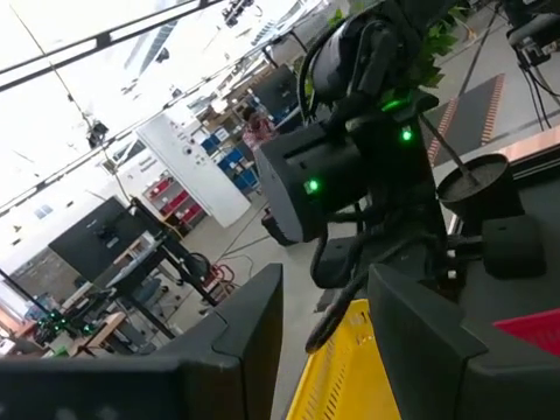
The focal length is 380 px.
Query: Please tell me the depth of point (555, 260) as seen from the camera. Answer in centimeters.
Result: 47.0
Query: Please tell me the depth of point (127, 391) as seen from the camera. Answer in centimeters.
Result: 3.6
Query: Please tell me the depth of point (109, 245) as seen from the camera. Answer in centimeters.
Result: 318.6
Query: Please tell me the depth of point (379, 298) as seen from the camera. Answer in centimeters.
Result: 9.3
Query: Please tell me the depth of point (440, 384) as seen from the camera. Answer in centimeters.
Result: 6.4
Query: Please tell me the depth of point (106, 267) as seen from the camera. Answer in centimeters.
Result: 313.4
